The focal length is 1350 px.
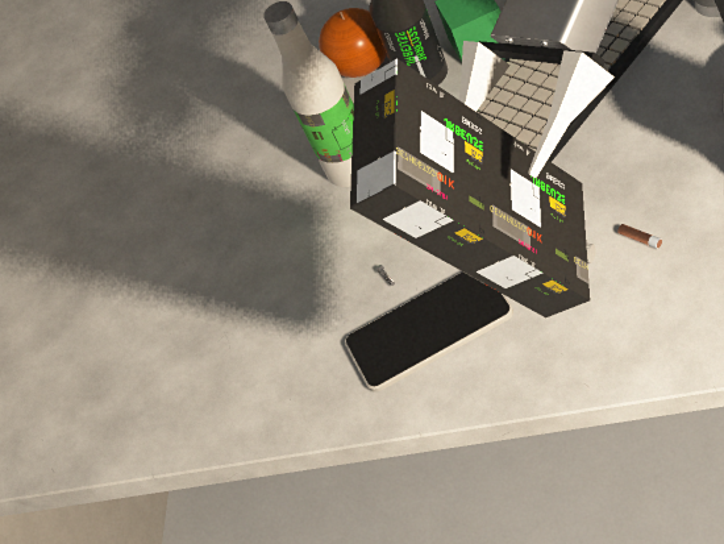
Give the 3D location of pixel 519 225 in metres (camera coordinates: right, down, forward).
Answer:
(0.104, -0.030, 0.893)

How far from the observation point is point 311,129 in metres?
1.412

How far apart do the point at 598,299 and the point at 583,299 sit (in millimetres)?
363

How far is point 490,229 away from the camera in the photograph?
866 millimetres

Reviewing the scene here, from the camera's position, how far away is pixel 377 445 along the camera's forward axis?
4.151 ft

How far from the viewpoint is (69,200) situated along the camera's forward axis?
1.606m

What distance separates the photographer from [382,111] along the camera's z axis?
84.4cm

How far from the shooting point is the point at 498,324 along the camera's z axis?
51.03 inches

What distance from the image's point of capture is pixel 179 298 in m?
1.453

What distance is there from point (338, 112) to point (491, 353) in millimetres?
306

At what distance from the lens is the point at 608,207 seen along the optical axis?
134.4 cm

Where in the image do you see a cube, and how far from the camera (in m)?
(469, 15), 1.496 m

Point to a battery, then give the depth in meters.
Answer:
[640,236], 1.298 meters

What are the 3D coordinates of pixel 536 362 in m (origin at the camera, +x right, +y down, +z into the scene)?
(0.162, 0.084, 1.259)
